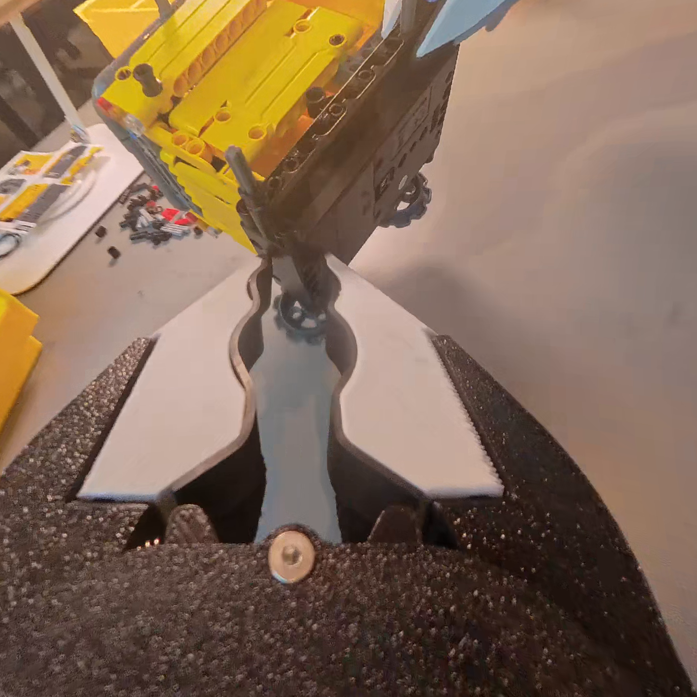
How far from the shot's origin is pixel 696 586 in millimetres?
160

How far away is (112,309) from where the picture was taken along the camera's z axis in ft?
0.93

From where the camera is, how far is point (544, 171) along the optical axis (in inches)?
10.14

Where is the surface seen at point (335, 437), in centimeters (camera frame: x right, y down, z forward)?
(-0.3, 1.6, 7.7)

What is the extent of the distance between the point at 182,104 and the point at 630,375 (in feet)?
0.71

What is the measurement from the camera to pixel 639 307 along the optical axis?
0.680ft

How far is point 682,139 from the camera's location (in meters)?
0.25

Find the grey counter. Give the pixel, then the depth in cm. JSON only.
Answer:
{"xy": [605, 287], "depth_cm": 21.6}

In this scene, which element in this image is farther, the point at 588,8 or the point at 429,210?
the point at 588,8

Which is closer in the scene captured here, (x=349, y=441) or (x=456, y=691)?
(x=456, y=691)

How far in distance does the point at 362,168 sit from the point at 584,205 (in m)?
0.17

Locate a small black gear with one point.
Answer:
(299, 313)

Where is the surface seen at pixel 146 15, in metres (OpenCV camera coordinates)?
(-0.180, -0.296, 0.308)

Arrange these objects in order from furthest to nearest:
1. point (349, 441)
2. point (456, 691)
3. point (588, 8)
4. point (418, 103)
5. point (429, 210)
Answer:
point (588, 8) → point (429, 210) → point (418, 103) → point (349, 441) → point (456, 691)

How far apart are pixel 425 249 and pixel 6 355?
0.28m

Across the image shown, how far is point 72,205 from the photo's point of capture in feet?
1.16

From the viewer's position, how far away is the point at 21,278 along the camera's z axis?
0.32m

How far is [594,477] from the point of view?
0.18 m

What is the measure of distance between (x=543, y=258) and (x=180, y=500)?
0.22 metres
